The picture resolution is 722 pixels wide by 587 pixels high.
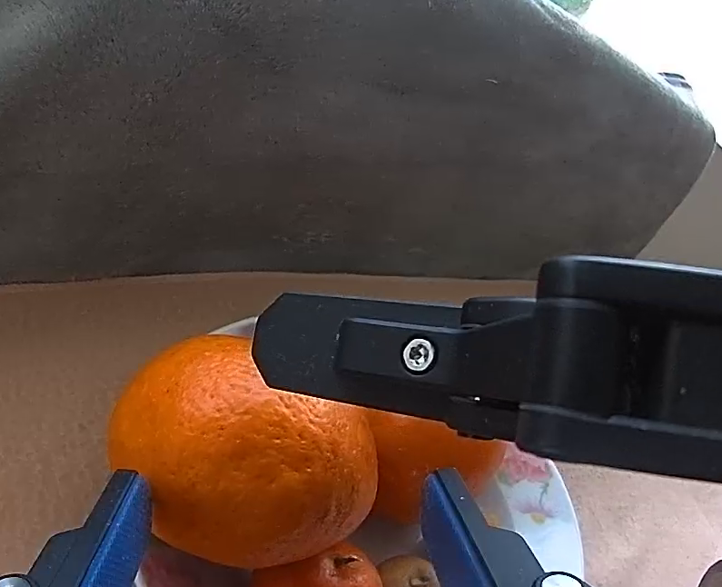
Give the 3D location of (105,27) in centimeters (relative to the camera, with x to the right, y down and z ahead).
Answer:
(-7.4, -8.3, 14.3)

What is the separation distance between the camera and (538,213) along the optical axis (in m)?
0.336

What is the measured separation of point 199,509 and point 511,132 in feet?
0.773

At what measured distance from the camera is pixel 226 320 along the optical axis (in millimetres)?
246

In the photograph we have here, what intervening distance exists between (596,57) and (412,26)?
12.7 centimetres

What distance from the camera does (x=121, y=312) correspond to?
21.8 centimetres

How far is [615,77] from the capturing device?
281mm

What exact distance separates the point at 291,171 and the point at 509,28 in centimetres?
11.9

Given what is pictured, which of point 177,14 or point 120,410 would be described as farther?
point 177,14

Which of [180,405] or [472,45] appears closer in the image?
[180,405]

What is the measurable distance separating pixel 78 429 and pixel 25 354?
39mm

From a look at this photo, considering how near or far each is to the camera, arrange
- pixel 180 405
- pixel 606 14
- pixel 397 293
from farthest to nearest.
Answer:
pixel 606 14 → pixel 397 293 → pixel 180 405

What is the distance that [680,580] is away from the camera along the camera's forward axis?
24.6 cm

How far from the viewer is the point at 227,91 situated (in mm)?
182

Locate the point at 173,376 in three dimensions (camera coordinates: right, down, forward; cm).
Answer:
(-4.5, 2.0, 12.7)

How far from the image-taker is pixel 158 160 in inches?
7.32

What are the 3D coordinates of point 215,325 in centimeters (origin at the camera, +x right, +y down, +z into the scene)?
(-6.4, 1.4, 24.0)

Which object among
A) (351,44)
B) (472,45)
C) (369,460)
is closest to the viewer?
(369,460)

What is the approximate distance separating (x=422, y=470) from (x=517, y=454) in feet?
0.252

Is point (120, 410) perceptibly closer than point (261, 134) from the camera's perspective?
Yes

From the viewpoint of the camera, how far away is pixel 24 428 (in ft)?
0.552

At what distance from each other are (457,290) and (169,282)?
7.09 inches

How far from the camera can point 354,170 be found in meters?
0.244
